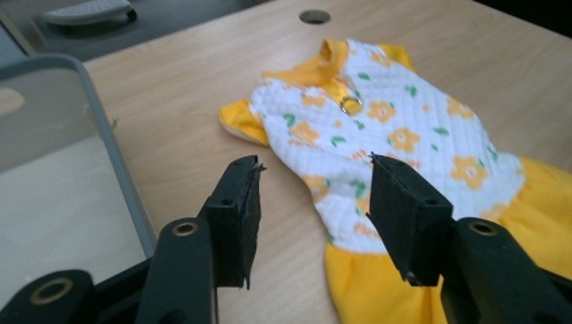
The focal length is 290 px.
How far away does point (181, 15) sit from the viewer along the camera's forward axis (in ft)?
5.24

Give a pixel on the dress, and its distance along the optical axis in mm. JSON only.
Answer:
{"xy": [393, 114], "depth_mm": 301}

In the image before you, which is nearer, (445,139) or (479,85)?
(445,139)

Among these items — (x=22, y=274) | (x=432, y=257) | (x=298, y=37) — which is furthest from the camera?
(x=298, y=37)

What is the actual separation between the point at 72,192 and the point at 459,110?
37.0 cm

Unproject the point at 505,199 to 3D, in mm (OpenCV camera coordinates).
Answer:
(176, 30, 234)

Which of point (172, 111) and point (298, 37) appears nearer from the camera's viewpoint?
point (172, 111)

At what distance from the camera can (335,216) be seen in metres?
0.23

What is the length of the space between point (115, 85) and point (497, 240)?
40.2 cm

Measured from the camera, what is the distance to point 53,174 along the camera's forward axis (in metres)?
0.27

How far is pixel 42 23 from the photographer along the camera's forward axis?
4.972ft

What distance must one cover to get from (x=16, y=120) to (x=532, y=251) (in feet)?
1.39

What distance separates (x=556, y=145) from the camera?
0.944 ft

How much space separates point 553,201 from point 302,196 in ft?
0.65

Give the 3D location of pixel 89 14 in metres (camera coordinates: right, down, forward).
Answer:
(-0.967, -0.729, 1.428)

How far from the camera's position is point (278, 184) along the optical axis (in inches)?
10.38

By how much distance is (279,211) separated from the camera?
0.811ft

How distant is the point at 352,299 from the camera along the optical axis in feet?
0.65
